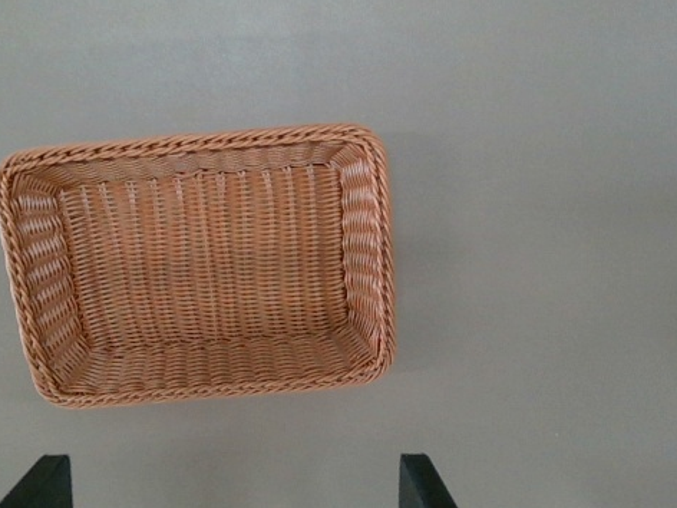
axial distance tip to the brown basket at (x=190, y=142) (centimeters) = 32.5
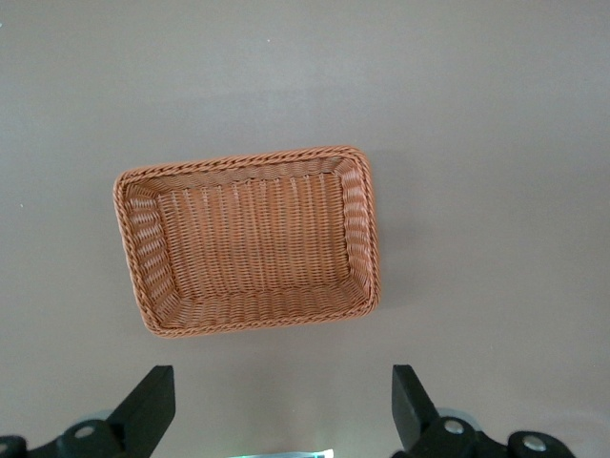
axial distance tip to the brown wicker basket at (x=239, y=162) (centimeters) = 33.2
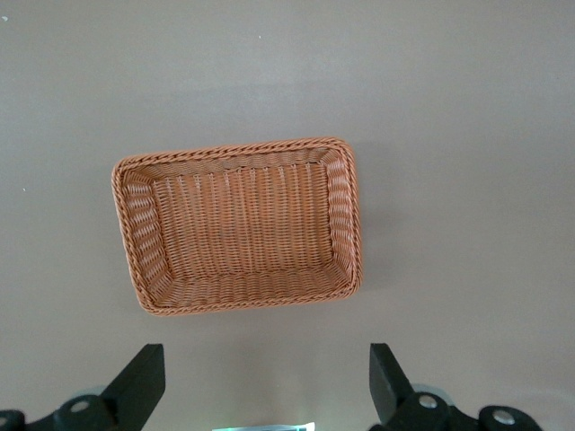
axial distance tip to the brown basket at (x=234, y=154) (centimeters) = 33.3
